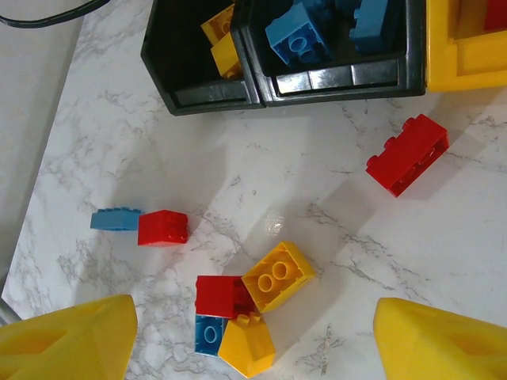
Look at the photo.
Putting the blue lego at 115,219 and the yellow lego at 277,274 in a lunchbox without changing their sideways order in the image, on which side does the blue lego at 115,219 end up: left or right?
Left
In standard image pixel coordinates, would the check x(the longer red lego at 408,154) > x(the yellow lego at 277,274) pass?
Yes
In a pixel editor, which arrow, left or right, would you hold to drag a marker placed on the longer red lego at 408,154 over to the blue lego at 115,219?
Left
If a depth map placed the blue lego at 115,219 at the distance where the longer red lego at 408,154 really is, would the mapped distance for the blue lego at 115,219 be too high or too low?
Too low
